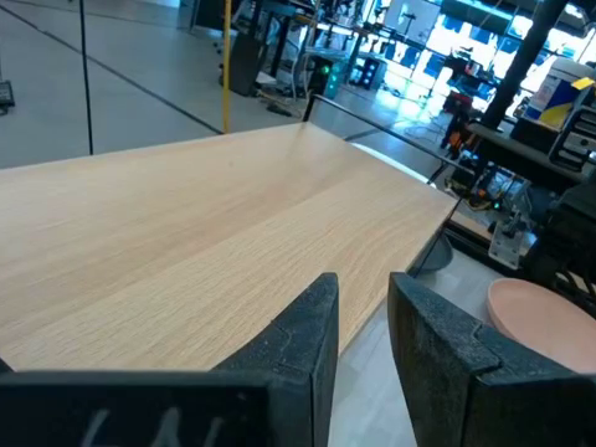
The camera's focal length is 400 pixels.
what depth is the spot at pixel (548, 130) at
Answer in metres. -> 0.918 metres
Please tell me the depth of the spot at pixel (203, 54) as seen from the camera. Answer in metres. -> 4.663 metres
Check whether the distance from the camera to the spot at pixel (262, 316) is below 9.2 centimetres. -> No
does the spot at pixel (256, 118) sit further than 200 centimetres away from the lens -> Yes
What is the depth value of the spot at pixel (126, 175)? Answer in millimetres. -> 254 millimetres
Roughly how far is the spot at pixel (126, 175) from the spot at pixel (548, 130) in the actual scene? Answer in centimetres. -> 98.8 centimetres
